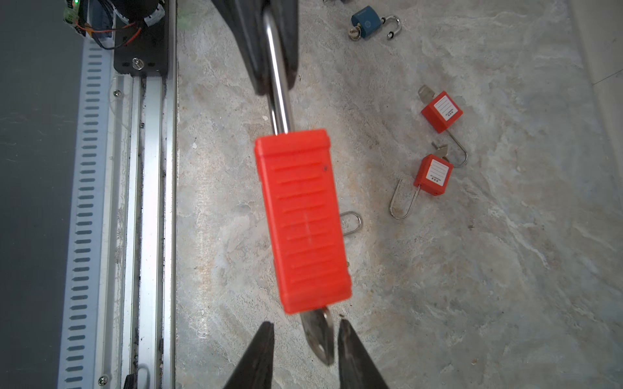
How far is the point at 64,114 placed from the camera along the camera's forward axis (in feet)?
1.013

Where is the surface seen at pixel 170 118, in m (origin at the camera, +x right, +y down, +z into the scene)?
(-0.192, -0.126, 0.323)

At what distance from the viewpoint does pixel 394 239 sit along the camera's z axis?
323 millimetres

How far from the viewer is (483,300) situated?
32.1cm

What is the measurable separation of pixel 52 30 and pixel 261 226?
0.414 meters

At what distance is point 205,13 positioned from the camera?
1.158ft

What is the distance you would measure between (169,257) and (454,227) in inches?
16.31

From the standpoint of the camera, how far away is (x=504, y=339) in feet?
1.035

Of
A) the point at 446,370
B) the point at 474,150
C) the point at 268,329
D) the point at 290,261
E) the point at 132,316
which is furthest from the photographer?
the point at 474,150

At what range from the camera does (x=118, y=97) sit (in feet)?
1.033

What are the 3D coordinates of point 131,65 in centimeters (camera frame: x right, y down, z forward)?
(-24.6, -19.7, 31.9)

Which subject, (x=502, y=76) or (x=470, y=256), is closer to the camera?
(x=470, y=256)

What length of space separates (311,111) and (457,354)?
0.393 metres

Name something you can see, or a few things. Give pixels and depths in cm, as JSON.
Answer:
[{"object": "red padlock", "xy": [303, 222], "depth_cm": 5.7}]

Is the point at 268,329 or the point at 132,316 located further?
the point at 132,316

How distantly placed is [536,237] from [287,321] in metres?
0.403

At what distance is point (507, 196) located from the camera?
0.347 metres

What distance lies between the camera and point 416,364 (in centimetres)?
30.1
